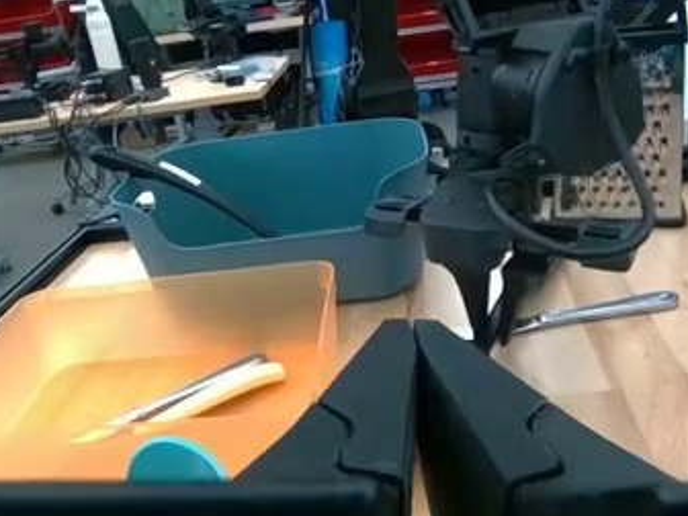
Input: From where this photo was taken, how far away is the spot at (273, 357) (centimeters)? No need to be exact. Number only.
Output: 53
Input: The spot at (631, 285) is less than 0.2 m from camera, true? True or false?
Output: False.
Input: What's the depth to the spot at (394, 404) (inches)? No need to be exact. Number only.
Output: 3
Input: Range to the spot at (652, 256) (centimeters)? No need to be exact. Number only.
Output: 60
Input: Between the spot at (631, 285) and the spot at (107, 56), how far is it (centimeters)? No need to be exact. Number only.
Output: 272
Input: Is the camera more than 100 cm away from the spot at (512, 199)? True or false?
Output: False.
